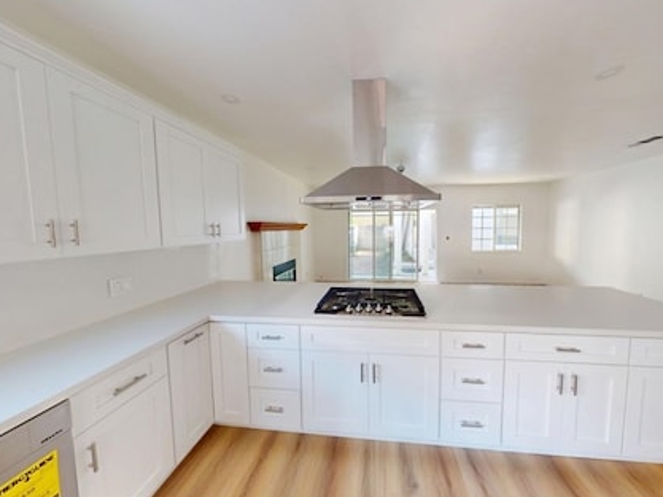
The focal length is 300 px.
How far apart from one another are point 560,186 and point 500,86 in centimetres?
552

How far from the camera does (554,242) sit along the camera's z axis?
610cm

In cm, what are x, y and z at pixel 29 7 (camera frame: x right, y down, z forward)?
(-116, -95, 129)

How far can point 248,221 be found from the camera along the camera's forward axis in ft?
13.2

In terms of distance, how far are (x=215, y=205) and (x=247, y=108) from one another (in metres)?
0.78

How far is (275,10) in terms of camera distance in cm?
124

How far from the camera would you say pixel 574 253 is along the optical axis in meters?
5.43

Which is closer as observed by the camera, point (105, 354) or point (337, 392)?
point (105, 354)

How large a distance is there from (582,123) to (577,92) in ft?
2.69

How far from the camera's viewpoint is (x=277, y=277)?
15.4ft

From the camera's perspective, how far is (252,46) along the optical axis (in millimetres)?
1499

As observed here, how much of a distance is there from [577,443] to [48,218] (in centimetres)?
287

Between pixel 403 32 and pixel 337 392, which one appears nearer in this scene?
pixel 403 32

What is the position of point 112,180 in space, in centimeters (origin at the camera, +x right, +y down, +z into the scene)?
(-108, -35, 166)

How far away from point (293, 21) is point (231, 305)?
1.78m

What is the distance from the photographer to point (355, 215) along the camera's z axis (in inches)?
278

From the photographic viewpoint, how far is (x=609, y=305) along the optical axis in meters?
1.86

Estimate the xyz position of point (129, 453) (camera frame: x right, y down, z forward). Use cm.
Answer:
(-89, 93, 152)

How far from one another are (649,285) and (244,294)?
17.4 ft

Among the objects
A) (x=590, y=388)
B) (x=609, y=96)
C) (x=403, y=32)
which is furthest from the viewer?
(x=609, y=96)

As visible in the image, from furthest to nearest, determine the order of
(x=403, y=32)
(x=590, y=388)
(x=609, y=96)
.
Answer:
(x=609, y=96) → (x=590, y=388) → (x=403, y=32)

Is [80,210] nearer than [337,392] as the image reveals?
Yes

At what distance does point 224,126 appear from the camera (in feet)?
9.01
